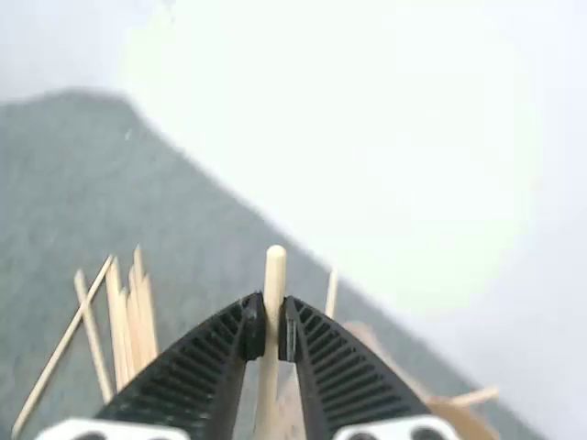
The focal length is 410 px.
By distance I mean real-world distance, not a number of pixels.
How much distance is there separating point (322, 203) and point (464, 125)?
0.207 metres

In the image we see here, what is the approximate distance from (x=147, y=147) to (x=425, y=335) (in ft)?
1.552

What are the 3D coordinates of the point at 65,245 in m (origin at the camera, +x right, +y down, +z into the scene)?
(-0.259, 0.027, 0.455)

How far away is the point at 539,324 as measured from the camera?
449mm

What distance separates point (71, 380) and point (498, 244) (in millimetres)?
431

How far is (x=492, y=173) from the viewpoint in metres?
0.415

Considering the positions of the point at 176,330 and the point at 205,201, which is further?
the point at 205,201

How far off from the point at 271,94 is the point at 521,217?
0.324 meters

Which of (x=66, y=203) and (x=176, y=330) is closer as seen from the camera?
(x=176, y=330)

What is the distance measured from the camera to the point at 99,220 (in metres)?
0.492

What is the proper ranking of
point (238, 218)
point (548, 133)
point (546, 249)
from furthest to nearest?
point (238, 218), point (546, 249), point (548, 133)

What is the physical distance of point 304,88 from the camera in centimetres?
50.0

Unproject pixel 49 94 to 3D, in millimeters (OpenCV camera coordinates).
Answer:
(-383, -190, 627)

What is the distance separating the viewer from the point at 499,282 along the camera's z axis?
17.93 inches

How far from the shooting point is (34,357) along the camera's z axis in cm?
36.3

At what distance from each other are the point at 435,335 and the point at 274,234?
0.249m

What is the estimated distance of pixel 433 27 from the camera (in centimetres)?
39.4

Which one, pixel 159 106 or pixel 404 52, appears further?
pixel 159 106

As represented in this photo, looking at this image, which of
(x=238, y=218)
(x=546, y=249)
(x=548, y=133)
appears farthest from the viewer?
(x=238, y=218)

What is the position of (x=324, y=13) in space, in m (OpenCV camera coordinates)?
(0.024, -0.224, 0.449)

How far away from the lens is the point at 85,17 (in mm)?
663

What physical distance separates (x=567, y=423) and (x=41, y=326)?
57.4 cm

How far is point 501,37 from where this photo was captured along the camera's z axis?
366 millimetres
